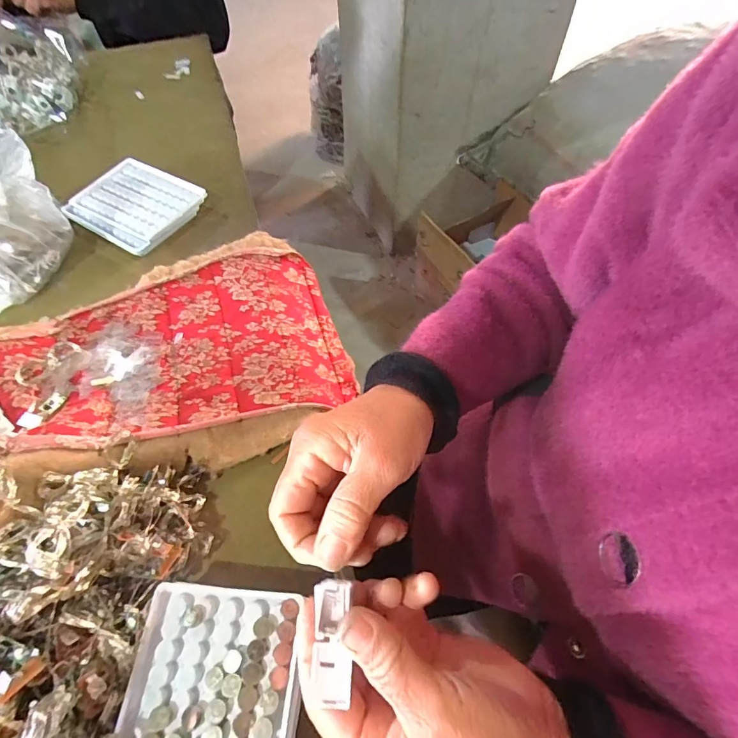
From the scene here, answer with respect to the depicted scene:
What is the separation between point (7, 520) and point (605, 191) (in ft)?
1.389

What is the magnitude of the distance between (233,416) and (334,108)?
5.485ft

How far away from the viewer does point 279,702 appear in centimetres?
24.3

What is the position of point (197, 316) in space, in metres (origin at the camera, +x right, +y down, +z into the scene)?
(-0.167, -0.051, 0.416)

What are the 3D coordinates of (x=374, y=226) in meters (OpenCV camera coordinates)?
(0.019, -0.493, 1.474)

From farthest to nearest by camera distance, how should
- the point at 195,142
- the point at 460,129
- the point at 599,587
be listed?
1. the point at 460,129
2. the point at 195,142
3. the point at 599,587

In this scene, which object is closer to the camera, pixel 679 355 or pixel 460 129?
pixel 679 355

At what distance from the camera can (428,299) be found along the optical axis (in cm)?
130.7

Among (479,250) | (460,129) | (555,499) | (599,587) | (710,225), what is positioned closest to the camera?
(710,225)

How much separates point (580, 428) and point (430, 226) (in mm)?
905

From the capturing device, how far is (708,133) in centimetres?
18.4

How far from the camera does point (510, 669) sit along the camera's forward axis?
0.226 metres

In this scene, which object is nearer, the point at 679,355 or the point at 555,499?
the point at 679,355

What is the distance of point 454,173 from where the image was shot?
1.218 metres

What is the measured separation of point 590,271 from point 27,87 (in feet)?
2.565

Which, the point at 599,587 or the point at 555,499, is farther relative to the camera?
the point at 555,499

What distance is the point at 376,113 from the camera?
4.009 ft

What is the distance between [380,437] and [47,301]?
0.416 metres

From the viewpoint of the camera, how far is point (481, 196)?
1284mm

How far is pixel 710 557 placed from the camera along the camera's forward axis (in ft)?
0.641

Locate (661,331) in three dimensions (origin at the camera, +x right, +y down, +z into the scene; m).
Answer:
(0.158, -0.020, 0.230)

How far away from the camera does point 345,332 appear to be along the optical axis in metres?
1.312

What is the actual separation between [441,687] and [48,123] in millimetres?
806
